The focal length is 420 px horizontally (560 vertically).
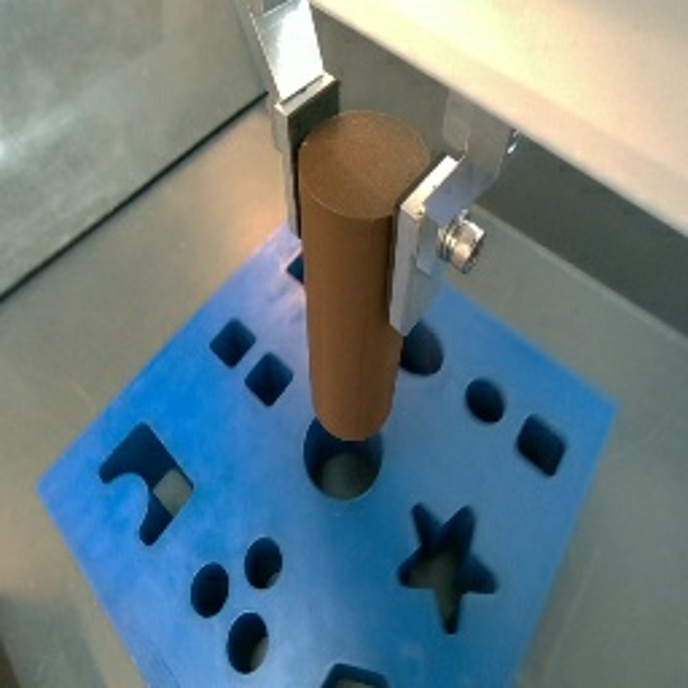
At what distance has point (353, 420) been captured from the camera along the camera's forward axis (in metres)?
0.17

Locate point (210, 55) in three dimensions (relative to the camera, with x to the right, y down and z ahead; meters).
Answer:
(-0.135, -0.234, 0.448)

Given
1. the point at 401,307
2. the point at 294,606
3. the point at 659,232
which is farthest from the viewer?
the point at 659,232

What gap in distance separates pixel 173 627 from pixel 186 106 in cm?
38.1

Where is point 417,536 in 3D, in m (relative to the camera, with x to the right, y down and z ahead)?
(0.040, 0.071, 0.207)

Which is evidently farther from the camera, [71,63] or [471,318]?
[71,63]

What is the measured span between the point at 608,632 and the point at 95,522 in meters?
0.28

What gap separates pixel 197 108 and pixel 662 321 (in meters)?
0.45

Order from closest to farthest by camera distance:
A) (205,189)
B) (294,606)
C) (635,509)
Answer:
(294,606) < (635,509) < (205,189)

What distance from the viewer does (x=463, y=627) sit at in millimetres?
185

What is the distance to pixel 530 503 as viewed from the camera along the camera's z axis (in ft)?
0.68

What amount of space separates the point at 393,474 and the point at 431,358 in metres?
0.08

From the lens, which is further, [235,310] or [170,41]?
[170,41]

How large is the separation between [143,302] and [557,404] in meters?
0.31

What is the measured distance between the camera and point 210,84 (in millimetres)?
447

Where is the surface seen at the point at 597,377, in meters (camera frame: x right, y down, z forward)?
(0.186, 0.018, 0.296)

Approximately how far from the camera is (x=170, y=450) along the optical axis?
23.0cm

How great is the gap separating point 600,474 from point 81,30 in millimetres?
508

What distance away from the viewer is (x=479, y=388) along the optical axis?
0.25 meters

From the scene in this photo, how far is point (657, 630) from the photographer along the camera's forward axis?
8.88 inches

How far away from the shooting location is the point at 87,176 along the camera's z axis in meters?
0.39

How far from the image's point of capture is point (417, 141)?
5.13 inches
